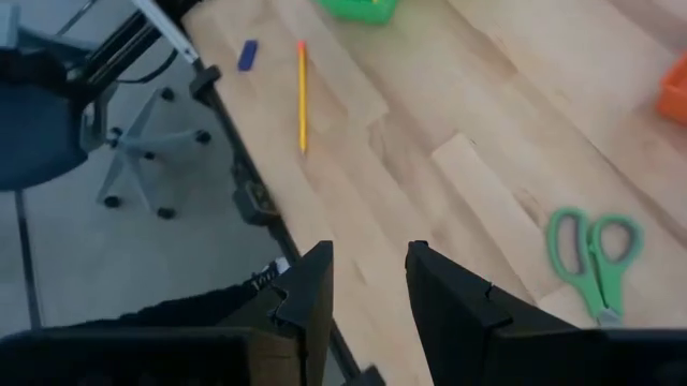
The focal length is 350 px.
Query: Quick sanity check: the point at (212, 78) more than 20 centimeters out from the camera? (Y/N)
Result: Y
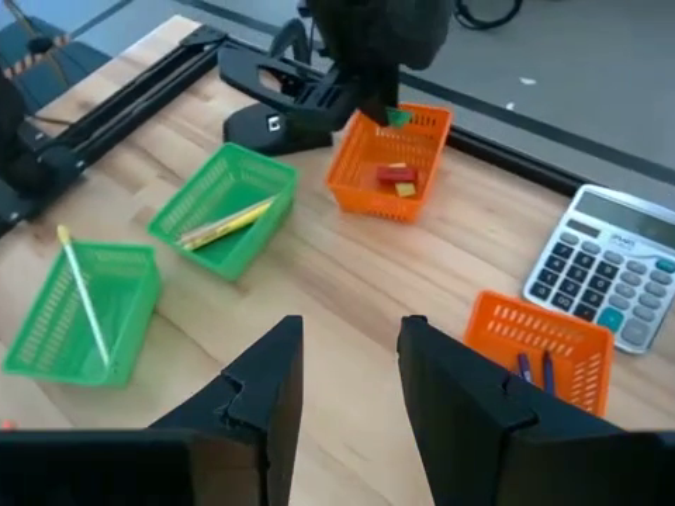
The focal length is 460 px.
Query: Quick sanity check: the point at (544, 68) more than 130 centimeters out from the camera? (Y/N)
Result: Y
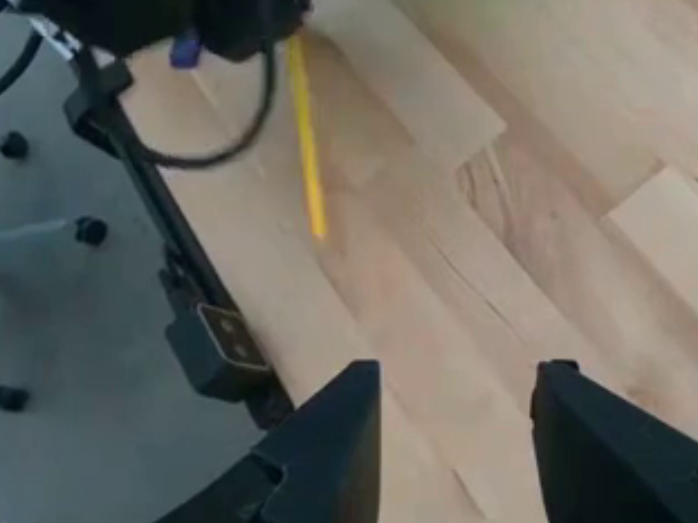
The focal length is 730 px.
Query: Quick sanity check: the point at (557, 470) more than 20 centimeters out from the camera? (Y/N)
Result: N
